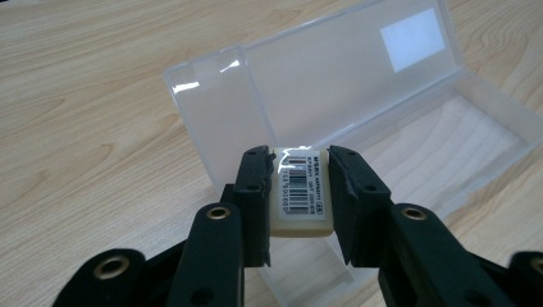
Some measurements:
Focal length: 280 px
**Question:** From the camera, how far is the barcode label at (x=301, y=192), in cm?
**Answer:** around 9.7 centimeters

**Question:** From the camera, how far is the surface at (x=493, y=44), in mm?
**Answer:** around 264 millimeters

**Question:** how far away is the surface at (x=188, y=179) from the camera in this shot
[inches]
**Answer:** around 7.0 inches

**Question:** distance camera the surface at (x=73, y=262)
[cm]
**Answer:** around 15.0 centimeters

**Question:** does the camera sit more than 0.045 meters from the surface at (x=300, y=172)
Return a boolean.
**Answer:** true

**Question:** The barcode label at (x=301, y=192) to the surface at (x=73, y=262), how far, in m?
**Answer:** around 0.137 meters

